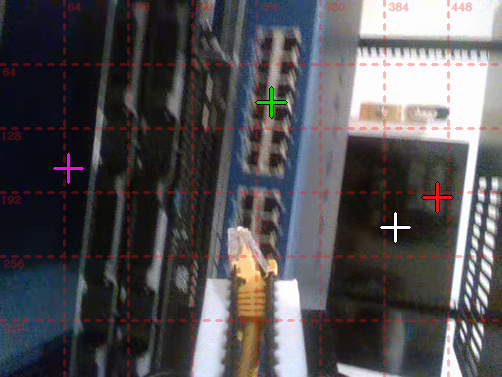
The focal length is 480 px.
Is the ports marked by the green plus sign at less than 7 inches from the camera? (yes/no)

No

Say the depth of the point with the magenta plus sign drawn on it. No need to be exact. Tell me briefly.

About 18 inches from the camera.

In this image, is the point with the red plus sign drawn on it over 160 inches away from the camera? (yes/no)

No

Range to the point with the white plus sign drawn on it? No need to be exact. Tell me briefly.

97 inches from the camera.

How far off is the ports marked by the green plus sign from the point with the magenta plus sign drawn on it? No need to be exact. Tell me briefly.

Close to 10 inches.

